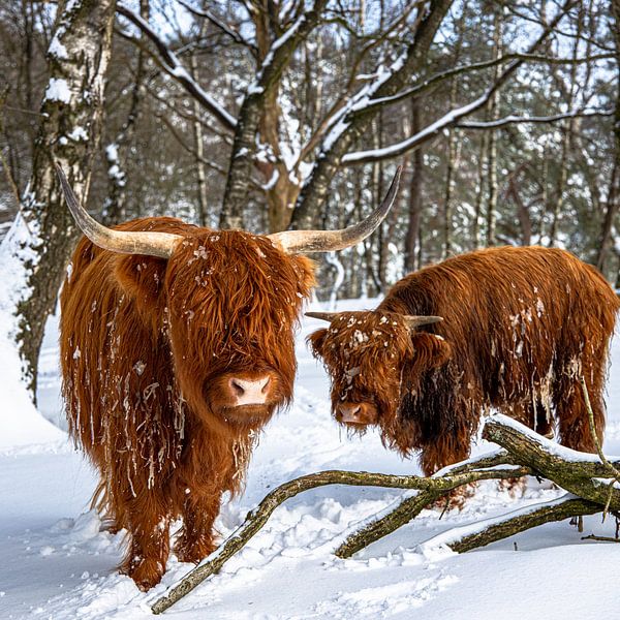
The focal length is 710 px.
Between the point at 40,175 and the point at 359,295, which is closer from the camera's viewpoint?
the point at 40,175

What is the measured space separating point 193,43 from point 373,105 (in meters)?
4.11

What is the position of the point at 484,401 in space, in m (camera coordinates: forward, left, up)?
(4.62, -1.13, -0.59)

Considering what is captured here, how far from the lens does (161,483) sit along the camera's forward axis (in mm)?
3137

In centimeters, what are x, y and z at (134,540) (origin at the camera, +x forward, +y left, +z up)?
(312, 77, -101)

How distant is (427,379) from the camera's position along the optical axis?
4.45 metres

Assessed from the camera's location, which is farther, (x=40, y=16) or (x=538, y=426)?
(x=40, y=16)

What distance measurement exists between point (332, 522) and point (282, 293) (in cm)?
152

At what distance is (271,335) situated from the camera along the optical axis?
9.08 ft

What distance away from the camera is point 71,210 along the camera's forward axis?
109 inches

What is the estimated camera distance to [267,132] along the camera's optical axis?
12.2 m

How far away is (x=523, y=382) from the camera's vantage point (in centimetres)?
462

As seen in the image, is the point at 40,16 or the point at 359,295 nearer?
the point at 40,16

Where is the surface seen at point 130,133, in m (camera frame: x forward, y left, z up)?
(15.20, 3.83, 3.77)

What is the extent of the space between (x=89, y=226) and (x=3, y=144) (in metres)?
19.2

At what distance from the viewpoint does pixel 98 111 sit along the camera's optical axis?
21.5ft

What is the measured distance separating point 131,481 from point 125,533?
63 centimetres

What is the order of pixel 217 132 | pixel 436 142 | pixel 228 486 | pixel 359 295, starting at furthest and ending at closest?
pixel 359 295 > pixel 436 142 > pixel 217 132 > pixel 228 486

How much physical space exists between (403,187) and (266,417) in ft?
76.6

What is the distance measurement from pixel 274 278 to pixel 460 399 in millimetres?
1982

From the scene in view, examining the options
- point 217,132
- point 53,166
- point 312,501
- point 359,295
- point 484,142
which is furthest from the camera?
point 359,295

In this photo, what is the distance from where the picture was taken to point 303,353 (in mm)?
9758

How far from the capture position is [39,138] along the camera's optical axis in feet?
21.1
